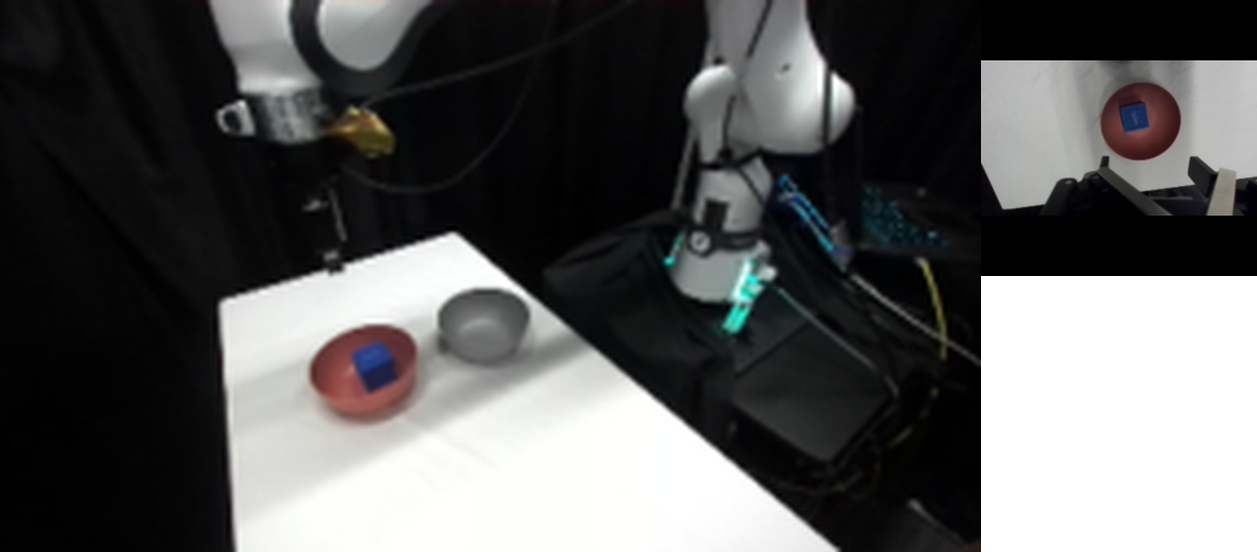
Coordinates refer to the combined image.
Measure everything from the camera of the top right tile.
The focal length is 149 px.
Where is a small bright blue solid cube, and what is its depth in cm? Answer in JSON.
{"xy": [1134, 116], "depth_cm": 34.9}
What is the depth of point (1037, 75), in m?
0.349
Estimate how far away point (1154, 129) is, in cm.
38.2
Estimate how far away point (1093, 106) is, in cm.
37.0
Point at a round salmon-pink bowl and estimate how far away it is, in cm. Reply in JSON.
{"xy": [1161, 137], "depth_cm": 36.7}
